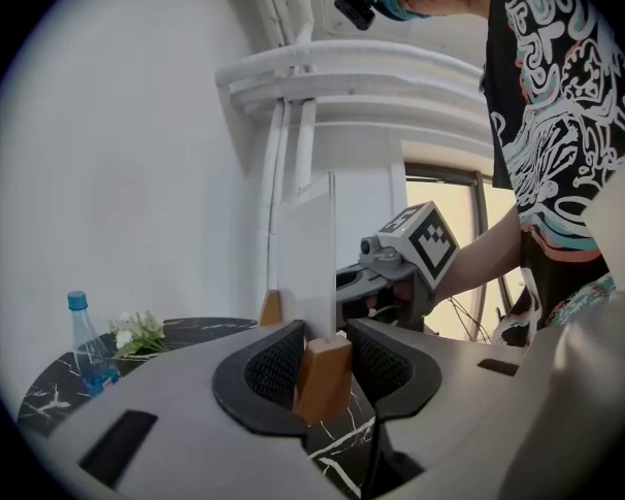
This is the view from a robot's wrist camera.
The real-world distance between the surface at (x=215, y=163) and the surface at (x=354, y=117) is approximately 101.4 cm.
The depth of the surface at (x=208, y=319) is 53.8 cm.
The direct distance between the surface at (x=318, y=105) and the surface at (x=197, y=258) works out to 124.1 cm.
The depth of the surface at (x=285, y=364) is 7.7 cm.
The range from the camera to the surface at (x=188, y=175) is 58.1 cm.
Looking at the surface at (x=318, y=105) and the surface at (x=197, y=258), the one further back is the surface at (x=318, y=105).
